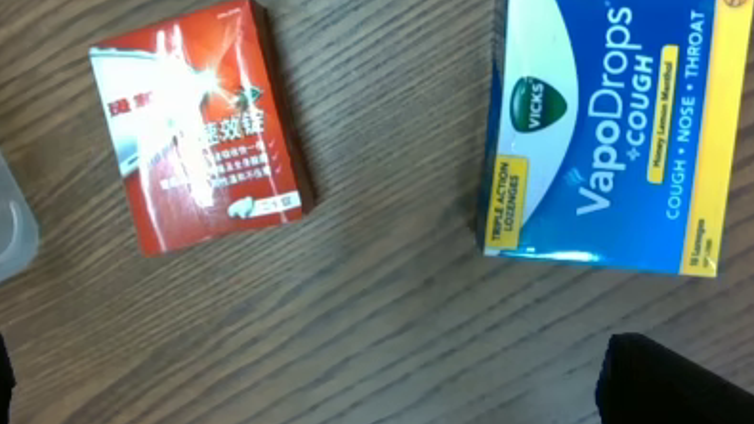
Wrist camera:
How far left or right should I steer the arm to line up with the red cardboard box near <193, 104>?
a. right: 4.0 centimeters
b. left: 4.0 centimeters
b

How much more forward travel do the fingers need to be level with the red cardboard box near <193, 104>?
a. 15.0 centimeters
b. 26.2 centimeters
a

